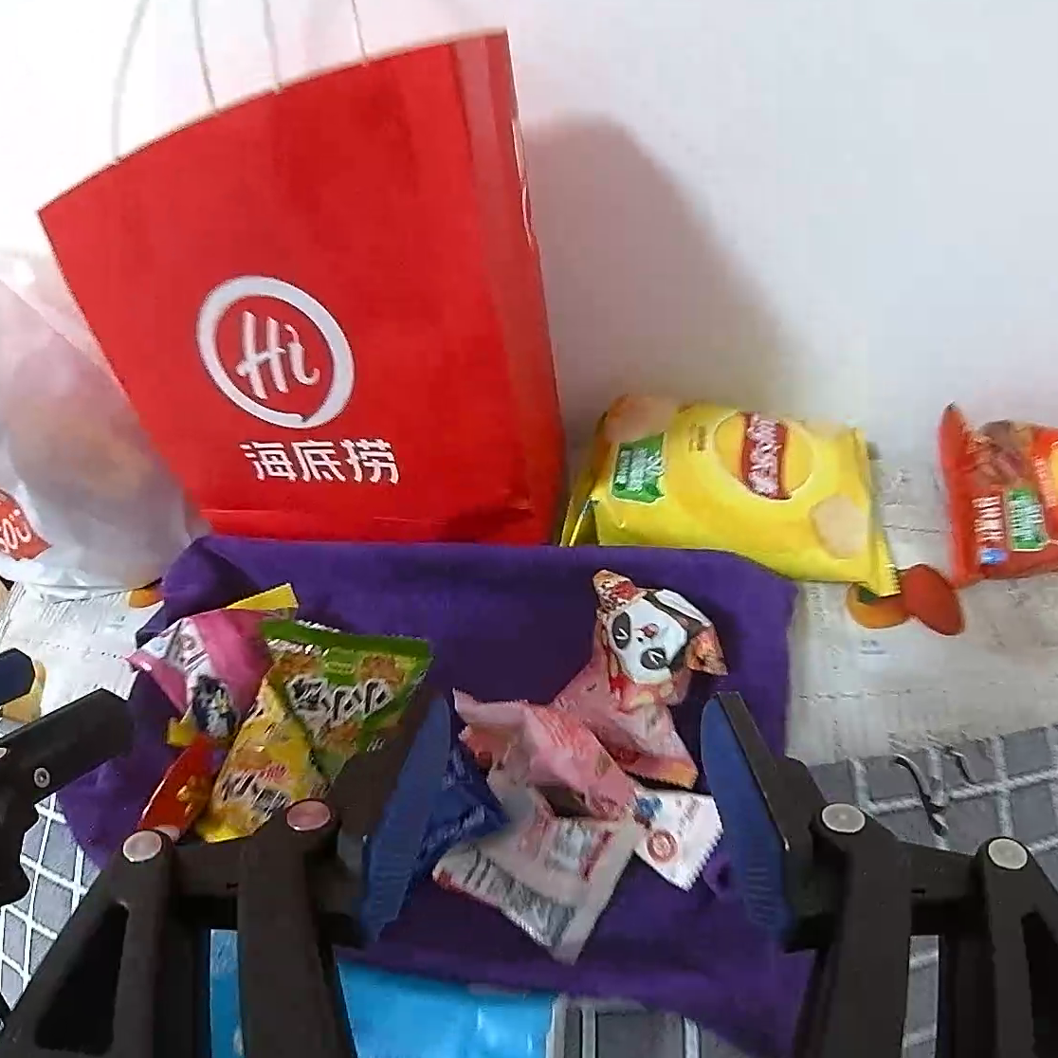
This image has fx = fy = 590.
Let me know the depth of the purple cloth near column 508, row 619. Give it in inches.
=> 12.1 inches.
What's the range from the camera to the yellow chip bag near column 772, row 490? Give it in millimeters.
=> 311 millimeters.
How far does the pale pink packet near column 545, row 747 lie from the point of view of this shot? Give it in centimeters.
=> 22.1 centimeters.
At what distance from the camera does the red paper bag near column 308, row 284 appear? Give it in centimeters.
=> 19.7 centimeters.
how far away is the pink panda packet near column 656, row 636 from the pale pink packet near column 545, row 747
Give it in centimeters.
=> 6.2 centimeters.
